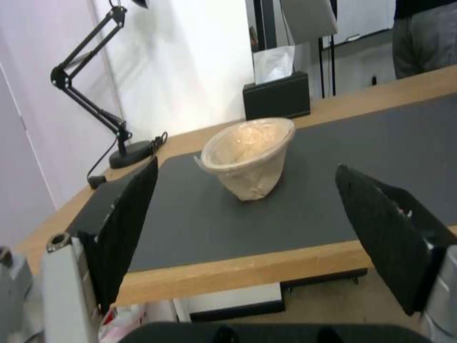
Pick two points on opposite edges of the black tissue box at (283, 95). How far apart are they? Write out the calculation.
Actual span: about 19.3 cm
Edge pixels: (244, 101), (309, 92)
Apparent span = sqrt((309 - 244)^2 + (101 - 92)^2) = 66 px
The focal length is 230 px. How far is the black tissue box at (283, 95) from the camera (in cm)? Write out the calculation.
Distance = focal length * actual span / apparent span = 230 * 19.3 / 66 = 67.3 cm
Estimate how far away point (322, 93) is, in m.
2.665
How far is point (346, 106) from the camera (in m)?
0.665
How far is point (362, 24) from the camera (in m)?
2.433
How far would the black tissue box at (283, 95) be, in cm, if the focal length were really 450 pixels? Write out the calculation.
Distance = focal length * actual span / apparent span = 450 * 19.3 / 66 = 131.6 cm
